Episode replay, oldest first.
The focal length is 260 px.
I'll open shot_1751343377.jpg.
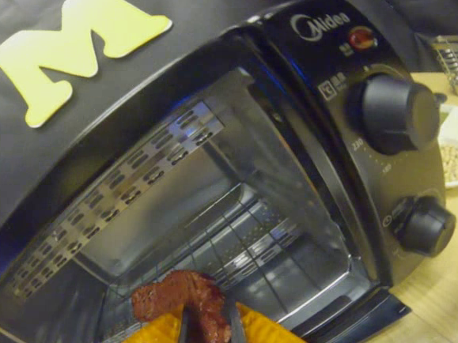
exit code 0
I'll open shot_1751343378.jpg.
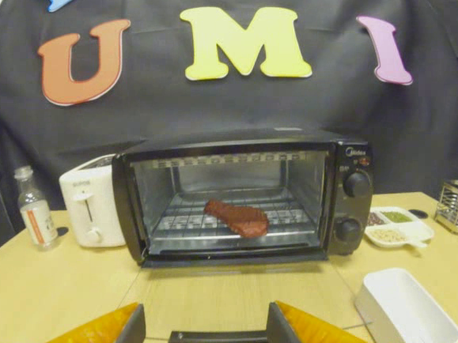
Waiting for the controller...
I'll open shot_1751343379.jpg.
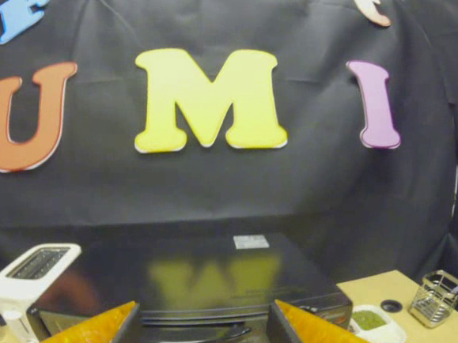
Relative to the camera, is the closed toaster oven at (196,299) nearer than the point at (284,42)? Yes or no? Yes.
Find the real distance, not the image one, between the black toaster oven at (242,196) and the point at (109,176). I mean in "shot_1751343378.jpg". Around 0.271 meters.
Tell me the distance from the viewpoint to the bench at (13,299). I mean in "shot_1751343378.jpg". Somewhere near 0.236 meters.
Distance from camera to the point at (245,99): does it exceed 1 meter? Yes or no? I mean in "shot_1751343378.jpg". No.
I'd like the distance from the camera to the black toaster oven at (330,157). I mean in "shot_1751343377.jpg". 0.090 meters.
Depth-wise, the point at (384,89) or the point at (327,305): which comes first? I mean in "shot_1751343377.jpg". Going with the point at (384,89).
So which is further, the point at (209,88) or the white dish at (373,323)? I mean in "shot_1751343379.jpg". I think the point at (209,88).
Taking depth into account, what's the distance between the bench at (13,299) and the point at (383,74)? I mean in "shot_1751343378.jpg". roughly 1.114 meters
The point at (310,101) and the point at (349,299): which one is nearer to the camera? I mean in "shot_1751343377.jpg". The point at (310,101) sits closer.
